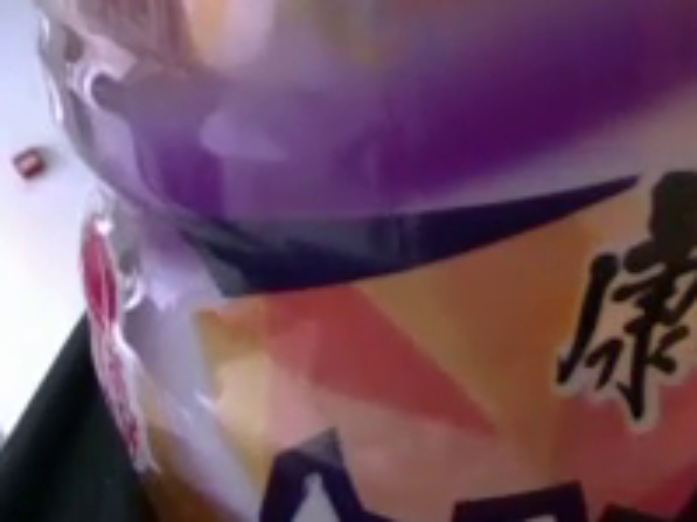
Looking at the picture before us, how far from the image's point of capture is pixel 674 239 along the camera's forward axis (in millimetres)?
66

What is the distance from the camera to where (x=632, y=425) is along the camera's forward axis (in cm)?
7.1

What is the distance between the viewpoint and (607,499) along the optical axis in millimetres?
74

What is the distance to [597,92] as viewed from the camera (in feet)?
0.200

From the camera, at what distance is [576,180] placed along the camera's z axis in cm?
6.3

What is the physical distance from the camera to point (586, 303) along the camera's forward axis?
6.7cm

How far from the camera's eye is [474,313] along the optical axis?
67 mm

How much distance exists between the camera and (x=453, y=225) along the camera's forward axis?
0.211 feet

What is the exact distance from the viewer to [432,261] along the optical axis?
65 millimetres
